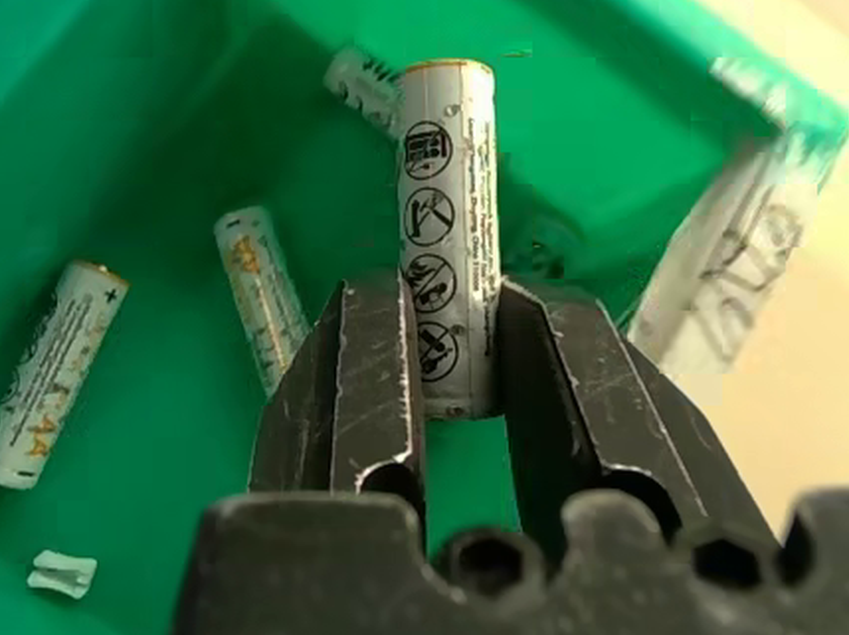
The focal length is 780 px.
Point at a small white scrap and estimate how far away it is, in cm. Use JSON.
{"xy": [66, 574], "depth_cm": 17.3}
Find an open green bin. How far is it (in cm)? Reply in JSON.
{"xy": [563, 40], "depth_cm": 14.5}
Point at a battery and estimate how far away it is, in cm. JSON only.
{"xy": [446, 230], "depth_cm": 10.6}
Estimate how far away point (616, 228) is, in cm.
19.9
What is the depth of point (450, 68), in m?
0.113
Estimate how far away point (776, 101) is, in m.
0.136
